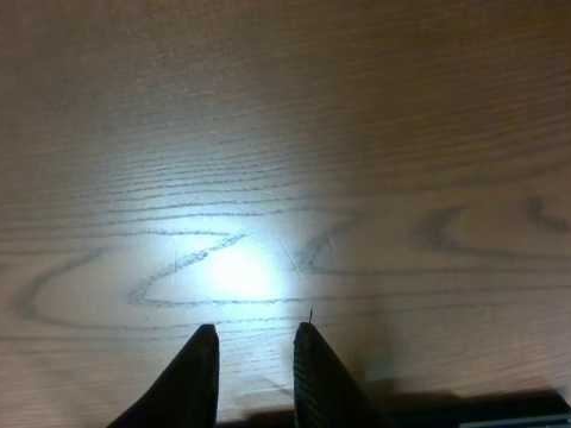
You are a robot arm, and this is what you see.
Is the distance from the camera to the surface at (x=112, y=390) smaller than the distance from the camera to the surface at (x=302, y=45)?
No.
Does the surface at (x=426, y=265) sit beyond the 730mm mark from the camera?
No.
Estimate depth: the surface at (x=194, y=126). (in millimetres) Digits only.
254
